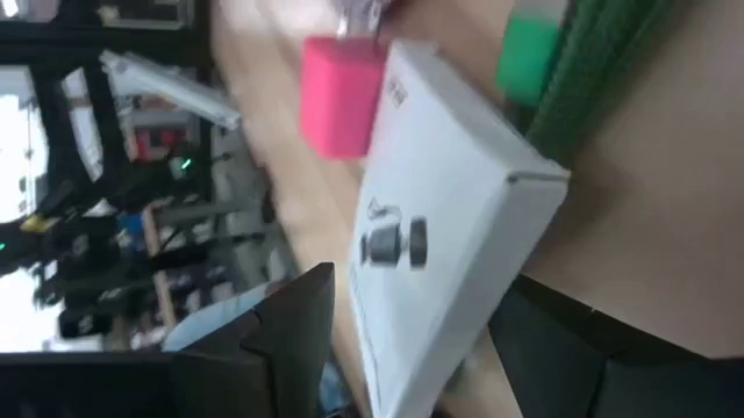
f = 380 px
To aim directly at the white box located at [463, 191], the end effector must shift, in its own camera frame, up.
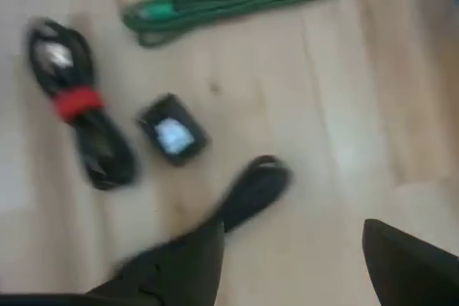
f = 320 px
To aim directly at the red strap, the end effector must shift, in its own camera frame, up.
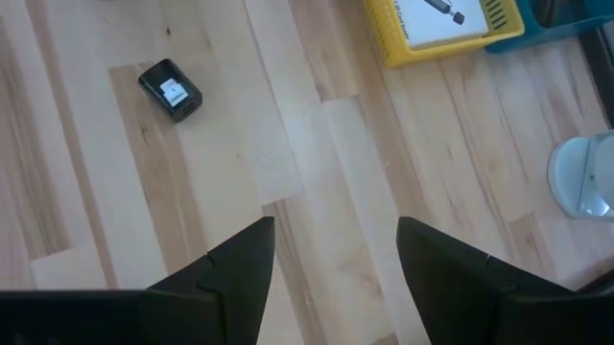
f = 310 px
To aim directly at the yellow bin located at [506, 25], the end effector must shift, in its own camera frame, up.
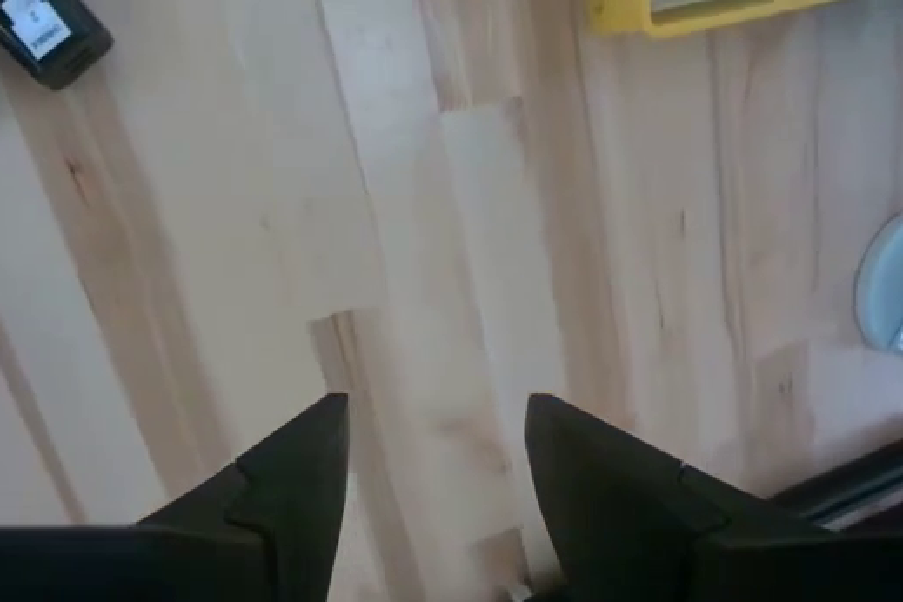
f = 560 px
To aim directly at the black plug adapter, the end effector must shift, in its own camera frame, up.
